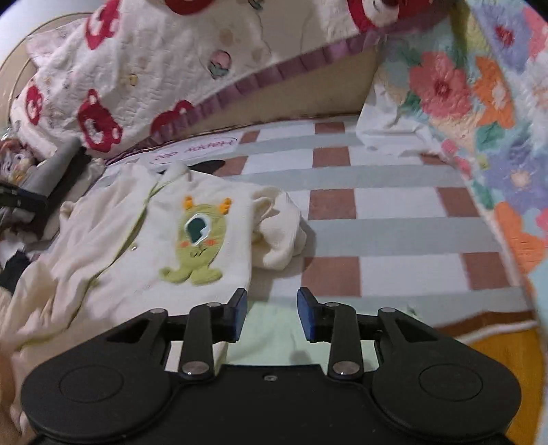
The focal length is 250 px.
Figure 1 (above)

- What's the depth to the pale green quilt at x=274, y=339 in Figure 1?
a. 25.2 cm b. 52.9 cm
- a
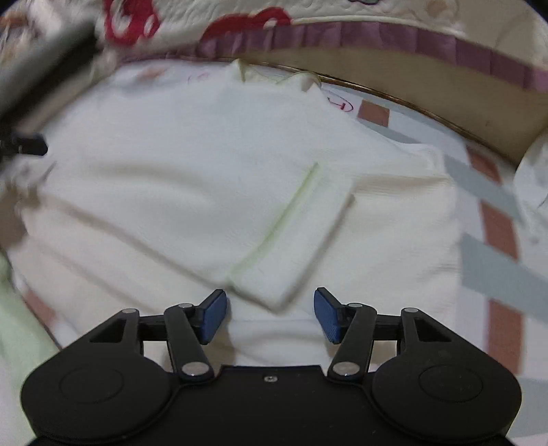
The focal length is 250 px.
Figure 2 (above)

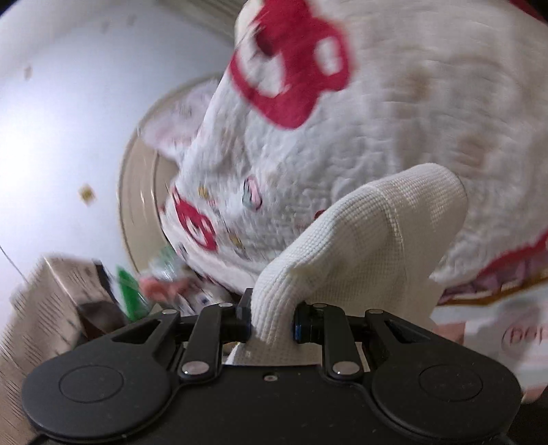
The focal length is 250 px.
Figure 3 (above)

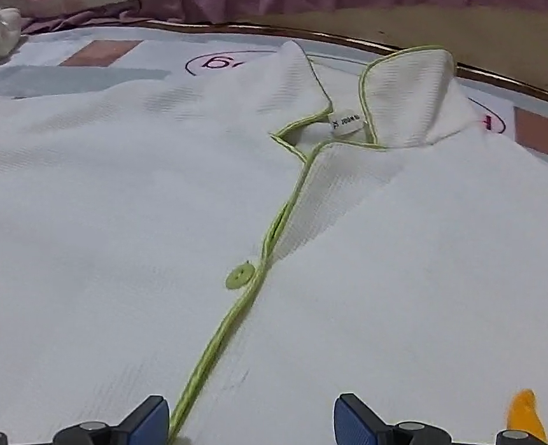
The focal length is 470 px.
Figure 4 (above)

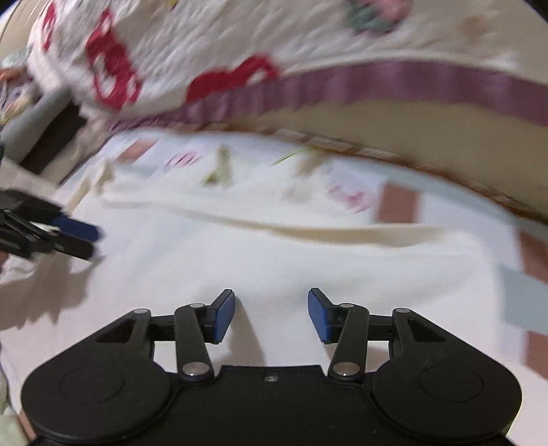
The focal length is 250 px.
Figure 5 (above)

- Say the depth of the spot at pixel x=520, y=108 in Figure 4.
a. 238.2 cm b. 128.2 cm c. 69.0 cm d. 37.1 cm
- d
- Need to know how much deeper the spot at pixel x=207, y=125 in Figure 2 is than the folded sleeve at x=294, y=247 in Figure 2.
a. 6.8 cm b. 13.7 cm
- a
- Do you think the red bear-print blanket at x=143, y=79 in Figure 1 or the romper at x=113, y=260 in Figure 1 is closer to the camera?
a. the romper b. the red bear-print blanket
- a
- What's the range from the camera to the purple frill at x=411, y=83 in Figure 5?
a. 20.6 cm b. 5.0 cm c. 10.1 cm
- a
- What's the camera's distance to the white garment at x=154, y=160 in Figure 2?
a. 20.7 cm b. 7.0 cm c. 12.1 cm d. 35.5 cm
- a
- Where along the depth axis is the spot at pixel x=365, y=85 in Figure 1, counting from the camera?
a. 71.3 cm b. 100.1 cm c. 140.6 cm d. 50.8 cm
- d
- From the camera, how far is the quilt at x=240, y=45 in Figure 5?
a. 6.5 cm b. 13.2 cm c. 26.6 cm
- c
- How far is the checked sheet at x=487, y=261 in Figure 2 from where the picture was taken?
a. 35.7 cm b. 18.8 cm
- b
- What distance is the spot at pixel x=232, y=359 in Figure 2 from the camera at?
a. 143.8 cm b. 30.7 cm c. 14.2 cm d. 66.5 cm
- c
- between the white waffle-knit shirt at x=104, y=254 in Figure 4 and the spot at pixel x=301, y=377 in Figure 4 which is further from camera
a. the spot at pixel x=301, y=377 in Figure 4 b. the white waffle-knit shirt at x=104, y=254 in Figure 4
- b
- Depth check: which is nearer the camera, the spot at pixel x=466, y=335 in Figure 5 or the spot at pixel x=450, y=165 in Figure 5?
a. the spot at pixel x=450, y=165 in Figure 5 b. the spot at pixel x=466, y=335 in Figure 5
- b
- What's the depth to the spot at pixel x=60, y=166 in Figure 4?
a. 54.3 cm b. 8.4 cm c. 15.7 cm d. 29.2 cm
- d
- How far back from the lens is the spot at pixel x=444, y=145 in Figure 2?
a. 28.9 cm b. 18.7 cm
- a
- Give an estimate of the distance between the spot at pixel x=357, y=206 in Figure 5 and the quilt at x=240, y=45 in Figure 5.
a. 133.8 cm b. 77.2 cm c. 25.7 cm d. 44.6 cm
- c
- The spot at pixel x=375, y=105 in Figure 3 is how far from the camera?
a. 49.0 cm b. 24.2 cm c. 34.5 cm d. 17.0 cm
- b
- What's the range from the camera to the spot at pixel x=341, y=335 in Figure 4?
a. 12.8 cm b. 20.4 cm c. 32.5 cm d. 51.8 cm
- b
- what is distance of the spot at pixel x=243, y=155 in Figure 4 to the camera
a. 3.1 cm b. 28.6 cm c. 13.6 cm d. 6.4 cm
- b
